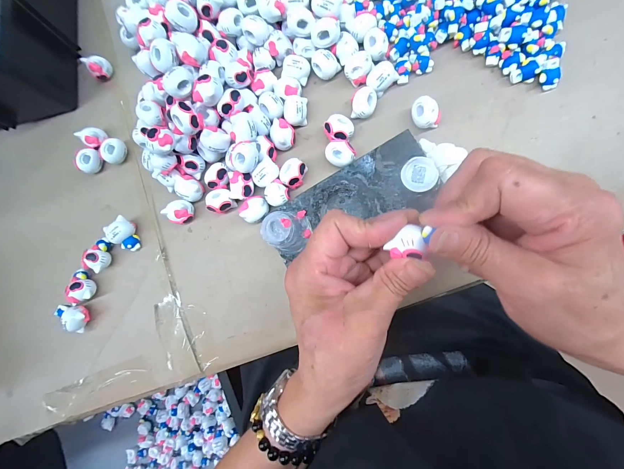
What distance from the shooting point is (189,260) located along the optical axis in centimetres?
28.3

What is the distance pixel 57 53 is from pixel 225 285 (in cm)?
31.7

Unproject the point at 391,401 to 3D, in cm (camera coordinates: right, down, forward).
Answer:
(5.7, 12.0, 20.5)

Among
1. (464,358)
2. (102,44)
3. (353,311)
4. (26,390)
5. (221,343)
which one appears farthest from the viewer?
(102,44)

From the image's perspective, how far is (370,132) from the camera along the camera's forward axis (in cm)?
26.8

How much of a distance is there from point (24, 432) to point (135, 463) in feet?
0.98

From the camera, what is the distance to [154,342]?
282 mm

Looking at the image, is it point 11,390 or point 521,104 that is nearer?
point 521,104

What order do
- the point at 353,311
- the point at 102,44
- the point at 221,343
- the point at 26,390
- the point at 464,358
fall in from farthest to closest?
the point at 102,44 → the point at 26,390 → the point at 221,343 → the point at 464,358 → the point at 353,311

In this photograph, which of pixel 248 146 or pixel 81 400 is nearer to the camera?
pixel 248 146

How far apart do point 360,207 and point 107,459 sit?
70.0cm

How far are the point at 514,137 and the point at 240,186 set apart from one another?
0.787 feet

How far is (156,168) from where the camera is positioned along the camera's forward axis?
0.841 feet

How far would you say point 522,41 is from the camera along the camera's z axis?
0.23 metres

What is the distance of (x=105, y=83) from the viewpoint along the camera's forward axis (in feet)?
1.08

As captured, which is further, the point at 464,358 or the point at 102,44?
the point at 102,44

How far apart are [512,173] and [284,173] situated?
17.9 centimetres

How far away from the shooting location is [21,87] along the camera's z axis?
0.967 ft

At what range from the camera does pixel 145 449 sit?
52.7 cm

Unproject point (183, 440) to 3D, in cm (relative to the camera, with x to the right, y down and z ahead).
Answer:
(-22.8, 36.5, 50.7)

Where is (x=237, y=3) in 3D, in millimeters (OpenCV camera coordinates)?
(-70, -216, 268)

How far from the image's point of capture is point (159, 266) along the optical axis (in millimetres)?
286

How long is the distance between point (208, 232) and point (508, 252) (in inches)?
9.68
